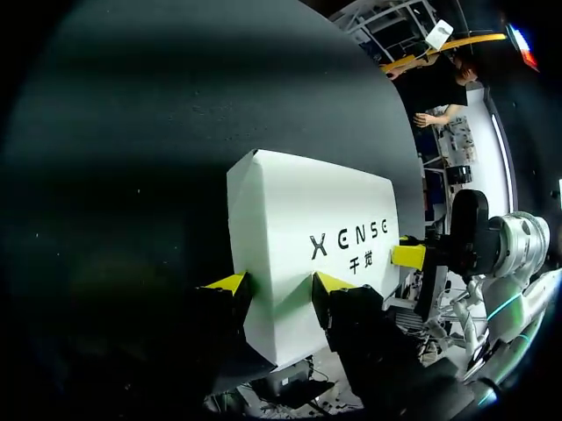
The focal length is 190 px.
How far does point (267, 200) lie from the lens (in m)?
0.09

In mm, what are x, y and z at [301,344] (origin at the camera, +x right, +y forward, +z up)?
(12, 96, -90)

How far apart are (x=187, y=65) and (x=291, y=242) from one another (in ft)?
0.54

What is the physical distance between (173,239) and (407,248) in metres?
0.21

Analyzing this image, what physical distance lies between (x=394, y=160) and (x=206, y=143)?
0.37m

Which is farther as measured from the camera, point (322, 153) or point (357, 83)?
point (357, 83)

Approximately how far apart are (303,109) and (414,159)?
501mm

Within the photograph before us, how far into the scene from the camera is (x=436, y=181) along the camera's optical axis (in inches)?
119.23

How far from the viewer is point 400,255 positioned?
0.17 meters

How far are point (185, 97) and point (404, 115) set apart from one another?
705mm

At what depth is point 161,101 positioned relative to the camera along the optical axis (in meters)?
0.10

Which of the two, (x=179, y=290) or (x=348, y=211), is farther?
(x=348, y=211)

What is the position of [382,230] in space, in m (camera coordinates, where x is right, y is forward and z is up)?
(0.101, 0.168, -0.024)

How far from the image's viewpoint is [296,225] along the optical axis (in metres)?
0.10

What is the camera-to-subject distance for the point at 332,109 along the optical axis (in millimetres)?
216

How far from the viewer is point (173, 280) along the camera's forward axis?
9.9 cm

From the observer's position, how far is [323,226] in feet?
0.38

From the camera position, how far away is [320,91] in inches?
8.10

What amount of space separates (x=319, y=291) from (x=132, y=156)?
14.1cm

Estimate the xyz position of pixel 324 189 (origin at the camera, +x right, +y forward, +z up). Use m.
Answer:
(0.028, 0.121, 0.012)

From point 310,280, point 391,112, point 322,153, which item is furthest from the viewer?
point 391,112

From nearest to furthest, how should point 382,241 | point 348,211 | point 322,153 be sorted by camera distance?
1. point 348,211
2. point 382,241
3. point 322,153

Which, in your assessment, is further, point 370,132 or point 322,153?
point 370,132
